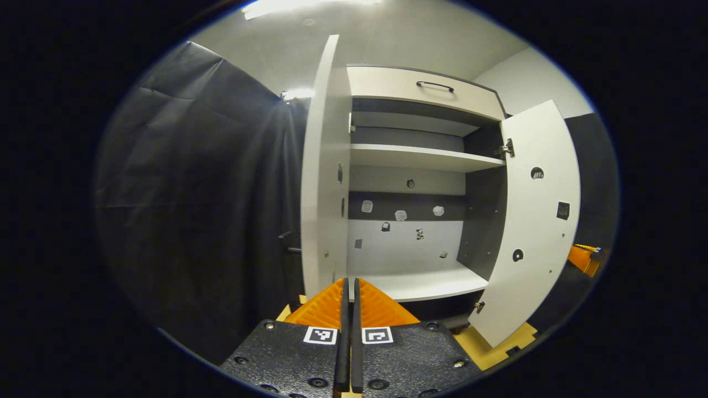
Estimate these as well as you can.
Compute the depth of the spot at pixel (320, 330) in camera coordinates.
I'd estimate 0.064m.
Please compare the spot at pixel (305, 205) and the spot at pixel (495, 255) and say which is nearer to the camera.
Going with the spot at pixel (305, 205).
How far does the camera sit from the spot at pixel (208, 161)?
Roughly 0.507m.
